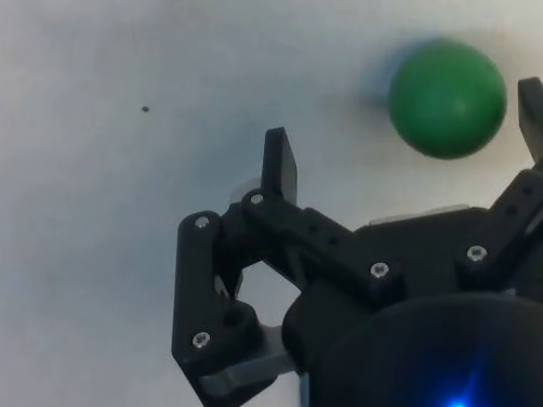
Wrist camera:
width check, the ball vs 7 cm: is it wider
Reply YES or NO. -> NO.
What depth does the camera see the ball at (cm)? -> 22.6 cm.
